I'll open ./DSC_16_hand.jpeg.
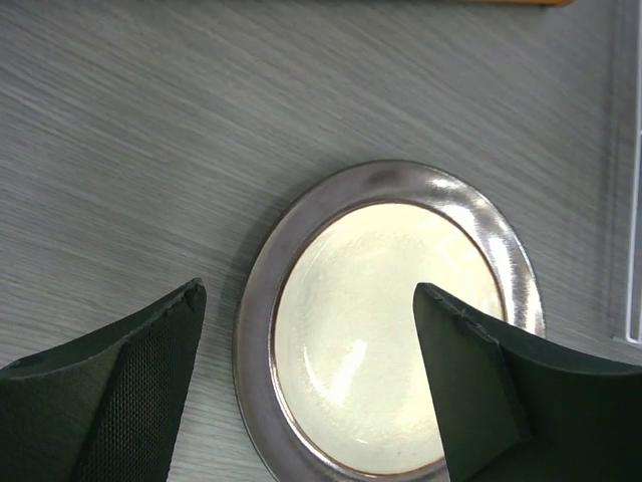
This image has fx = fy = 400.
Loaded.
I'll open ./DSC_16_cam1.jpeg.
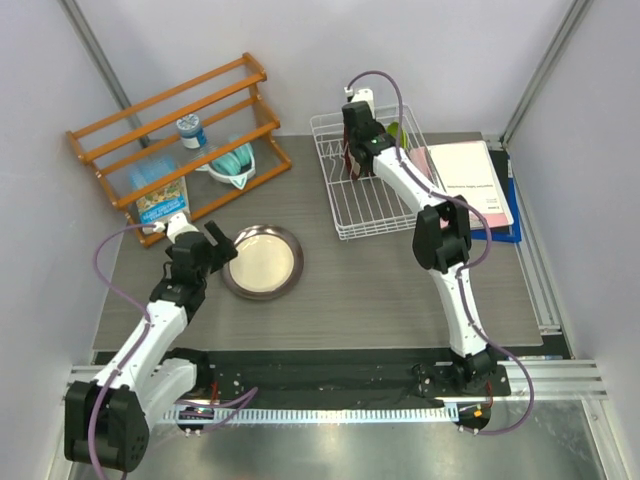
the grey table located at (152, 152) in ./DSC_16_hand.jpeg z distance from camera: 8.8 inches.
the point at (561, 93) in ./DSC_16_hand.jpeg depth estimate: 14.2 inches.
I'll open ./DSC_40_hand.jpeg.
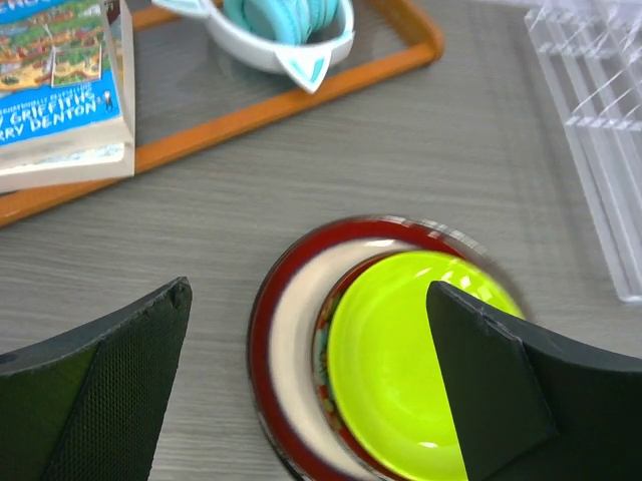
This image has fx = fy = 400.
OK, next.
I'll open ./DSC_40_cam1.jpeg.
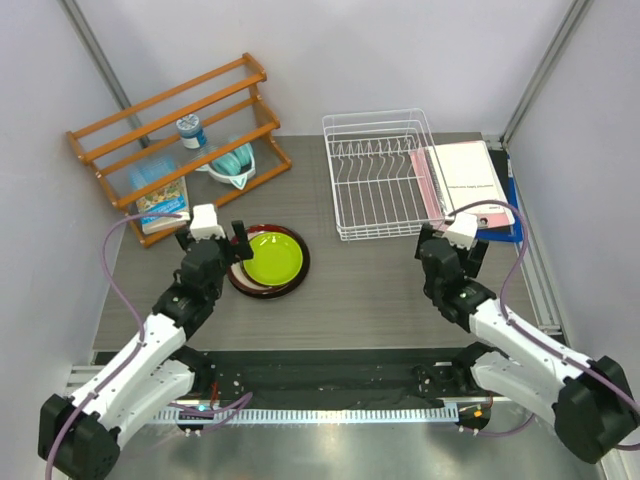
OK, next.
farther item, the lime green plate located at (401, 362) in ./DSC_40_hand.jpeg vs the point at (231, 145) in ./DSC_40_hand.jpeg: The point at (231, 145) in ./DSC_40_hand.jpeg.
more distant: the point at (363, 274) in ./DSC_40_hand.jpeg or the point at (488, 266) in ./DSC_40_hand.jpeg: The point at (488, 266) in ./DSC_40_hand.jpeg.
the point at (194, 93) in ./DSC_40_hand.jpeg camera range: 15.3 inches.
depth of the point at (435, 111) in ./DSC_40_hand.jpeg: 16.6 inches.
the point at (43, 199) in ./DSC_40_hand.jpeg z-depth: 12.1 inches.
